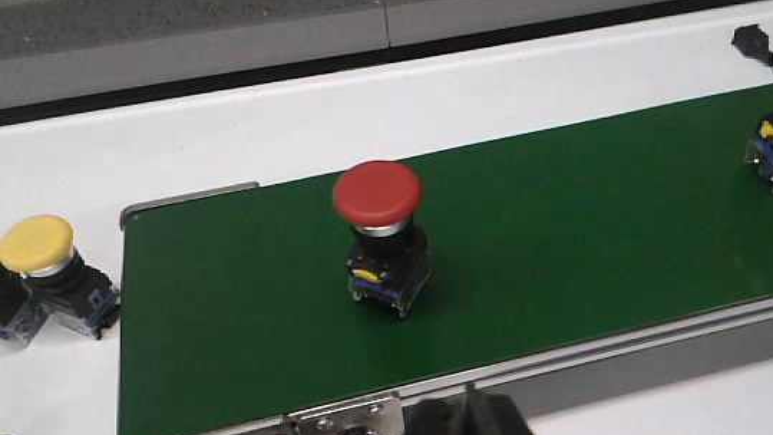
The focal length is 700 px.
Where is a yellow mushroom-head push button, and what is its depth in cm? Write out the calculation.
Location: (72, 289)
Endpoints: (17, 224), (112, 324)
Apparent size = √((112 − 17)² + (324 − 224)²) = 138 px
Real size ≈ 7.8 cm
Distance = focal length × real size ÷ apparent size = 700 × 7.8 ÷ 138 = 39.6 cm
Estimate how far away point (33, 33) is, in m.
0.49
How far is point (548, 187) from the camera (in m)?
0.40
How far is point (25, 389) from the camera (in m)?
0.41
